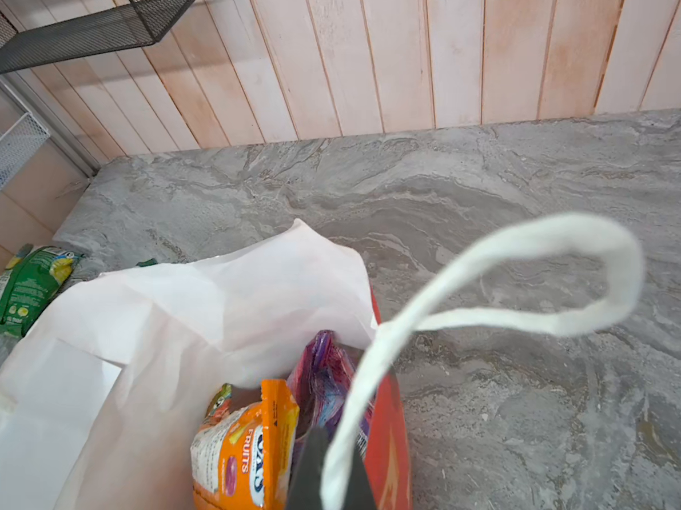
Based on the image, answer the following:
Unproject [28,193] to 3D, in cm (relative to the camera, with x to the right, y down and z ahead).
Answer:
(-59.3, -11.1, 70.3)

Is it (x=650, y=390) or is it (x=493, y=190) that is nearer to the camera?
(x=650, y=390)

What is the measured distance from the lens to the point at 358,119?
0.587m

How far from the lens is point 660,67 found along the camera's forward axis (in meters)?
0.450

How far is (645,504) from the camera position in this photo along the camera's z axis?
0.995ft

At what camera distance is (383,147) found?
57.8 centimetres

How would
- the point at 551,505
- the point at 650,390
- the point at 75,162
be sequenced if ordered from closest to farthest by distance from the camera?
the point at 551,505 → the point at 650,390 → the point at 75,162

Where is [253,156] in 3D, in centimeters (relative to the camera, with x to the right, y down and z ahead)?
(-15.3, -16.0, 64.8)

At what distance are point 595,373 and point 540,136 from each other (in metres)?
0.295

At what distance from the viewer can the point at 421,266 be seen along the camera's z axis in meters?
0.451

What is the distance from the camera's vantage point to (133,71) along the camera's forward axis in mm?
600

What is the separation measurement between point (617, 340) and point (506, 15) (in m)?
0.348

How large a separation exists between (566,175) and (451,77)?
187 millimetres

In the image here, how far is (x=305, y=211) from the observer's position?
1.799 feet

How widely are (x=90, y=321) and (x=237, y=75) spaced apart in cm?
45.0

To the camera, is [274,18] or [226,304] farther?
[274,18]

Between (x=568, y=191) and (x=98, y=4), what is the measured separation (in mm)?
675

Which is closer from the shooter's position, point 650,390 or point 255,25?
point 650,390

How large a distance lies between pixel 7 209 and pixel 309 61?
1.984 ft

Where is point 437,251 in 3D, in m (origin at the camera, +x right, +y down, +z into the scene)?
(0.113, -0.006, 0.457)

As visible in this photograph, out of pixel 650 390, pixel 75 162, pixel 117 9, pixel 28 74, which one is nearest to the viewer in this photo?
pixel 650 390

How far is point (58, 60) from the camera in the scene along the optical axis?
0.417 m

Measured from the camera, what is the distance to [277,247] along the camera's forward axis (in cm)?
23.0
